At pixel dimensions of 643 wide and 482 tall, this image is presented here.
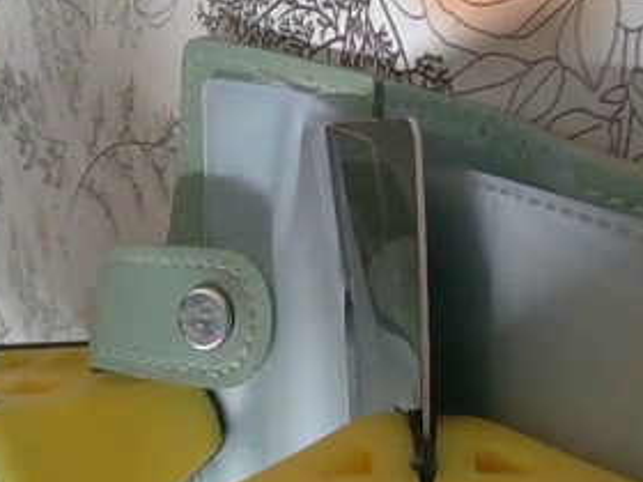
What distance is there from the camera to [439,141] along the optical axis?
109 millimetres

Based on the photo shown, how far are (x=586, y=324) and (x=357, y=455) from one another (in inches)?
1.07

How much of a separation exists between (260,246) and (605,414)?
2.90 inches

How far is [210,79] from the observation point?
0.161 m

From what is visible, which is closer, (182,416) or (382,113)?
(382,113)

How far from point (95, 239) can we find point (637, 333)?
0.661ft

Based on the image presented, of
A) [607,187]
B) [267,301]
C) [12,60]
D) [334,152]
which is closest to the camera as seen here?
[607,187]

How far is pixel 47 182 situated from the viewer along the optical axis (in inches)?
12.00

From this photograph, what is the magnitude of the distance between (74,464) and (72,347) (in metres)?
0.041

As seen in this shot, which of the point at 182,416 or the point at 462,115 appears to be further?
the point at 182,416

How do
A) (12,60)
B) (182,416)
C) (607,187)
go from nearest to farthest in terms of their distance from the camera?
(607,187) < (182,416) < (12,60)

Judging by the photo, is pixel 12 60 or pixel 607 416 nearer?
pixel 607 416

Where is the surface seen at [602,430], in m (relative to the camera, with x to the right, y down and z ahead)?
(0.029, 0.019, 0.092)

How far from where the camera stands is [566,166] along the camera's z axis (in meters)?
0.093

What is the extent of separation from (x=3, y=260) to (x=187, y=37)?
23.8 cm

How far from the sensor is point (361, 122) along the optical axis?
0.108 m

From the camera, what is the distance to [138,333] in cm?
15.6

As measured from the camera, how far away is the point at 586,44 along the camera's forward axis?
9.0cm

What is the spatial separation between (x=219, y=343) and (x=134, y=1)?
9.8 centimetres

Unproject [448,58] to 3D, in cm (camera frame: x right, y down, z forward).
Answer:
(1.6, -2.3, 11.0)

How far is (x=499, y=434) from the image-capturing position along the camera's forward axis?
0.086m

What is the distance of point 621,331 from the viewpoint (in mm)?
88

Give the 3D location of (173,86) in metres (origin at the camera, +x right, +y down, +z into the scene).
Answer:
(-0.031, -0.033, 0.194)
